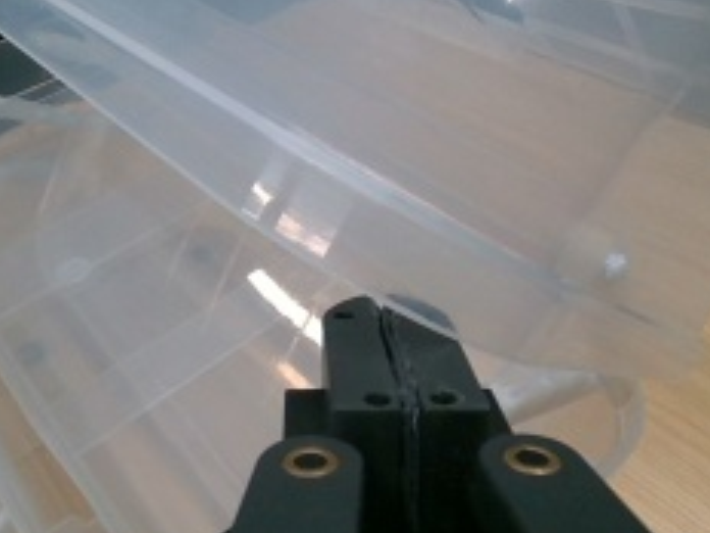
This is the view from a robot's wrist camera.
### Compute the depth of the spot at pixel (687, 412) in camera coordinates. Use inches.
I'd say 13.1 in.

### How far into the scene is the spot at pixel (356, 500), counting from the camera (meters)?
Looks like 0.063 m.

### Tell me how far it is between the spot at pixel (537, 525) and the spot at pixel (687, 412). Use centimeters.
Just about 31.5 cm.

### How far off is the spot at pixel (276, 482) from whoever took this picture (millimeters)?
66 mm or so.

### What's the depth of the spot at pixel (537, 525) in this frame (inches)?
The camera is 2.4 in from the spot at pixel (537, 525).

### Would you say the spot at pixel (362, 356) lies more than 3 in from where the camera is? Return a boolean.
True

